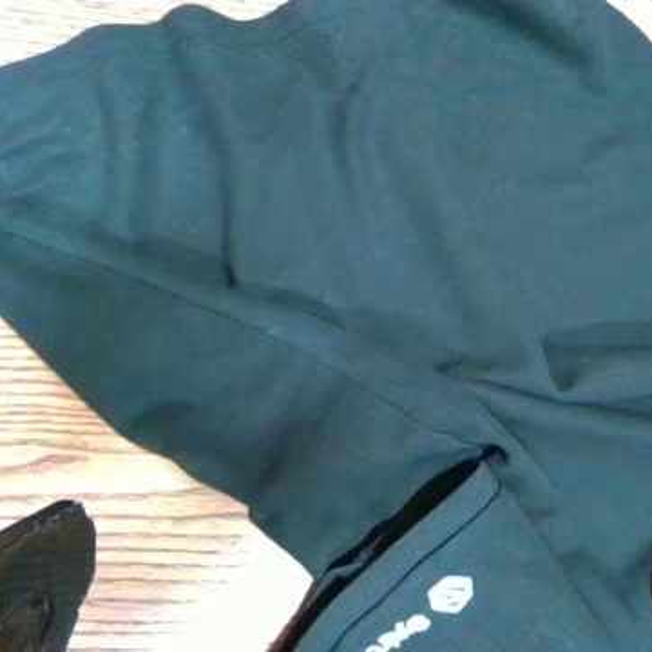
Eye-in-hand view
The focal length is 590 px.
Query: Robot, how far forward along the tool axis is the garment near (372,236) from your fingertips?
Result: 20.7 cm
